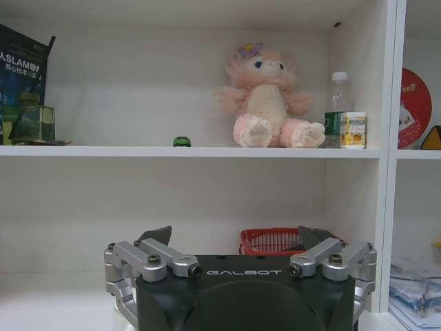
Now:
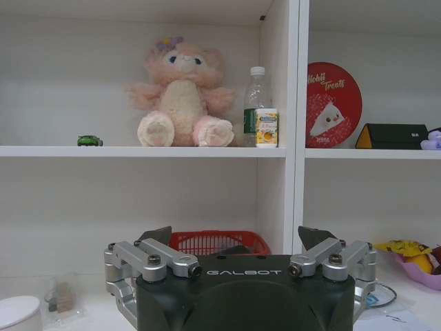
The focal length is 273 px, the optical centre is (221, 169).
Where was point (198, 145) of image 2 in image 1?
[287, 146]
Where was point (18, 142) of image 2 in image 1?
[102, 143]
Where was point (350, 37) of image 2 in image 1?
[416, 42]
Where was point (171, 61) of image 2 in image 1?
[257, 66]
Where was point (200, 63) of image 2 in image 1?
[283, 68]
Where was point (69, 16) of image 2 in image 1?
[153, 24]
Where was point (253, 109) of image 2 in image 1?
[338, 113]
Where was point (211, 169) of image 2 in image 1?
[282, 169]
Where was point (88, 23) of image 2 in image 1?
[170, 30]
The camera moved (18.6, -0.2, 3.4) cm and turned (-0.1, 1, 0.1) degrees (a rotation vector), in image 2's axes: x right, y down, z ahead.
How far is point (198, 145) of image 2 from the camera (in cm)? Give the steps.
Match in image 1: (287, 146)
Lens distortion: small
Without the rotation = (287, 146) rotated by (0.1, -1, -0.1) degrees = (282, 146)
Parallax in x = 282 - 198 = 84 px
Pixels from centre = 282 - 221 = 61 px
Depth = (focal length · move right - pixels from centre · move ahead) / parallax = (273 · 18.6 - 61 · 3.4) / 84 = (5077.8 - 207.4) / 84 = 4870.4 / 84 = 58.0 cm
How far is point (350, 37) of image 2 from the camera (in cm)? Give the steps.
Match in image 1: (416, 42)
Lens distortion: small
Without the rotation = (416, 42) rotated by (0.1, -1, -0.1) degrees = (409, 43)
Parallax in x = 409 - 350 = 59 px
Pixels from centre = 409 - 221 = 188 px
Depth = (focal length · move right - pixels from centre · move ahead) / parallax = (273 · 18.6 - 188 · 3.4) / 59 = (5077.8 - 639.2) / 59 = 4438.6 / 59 = 75.2 cm
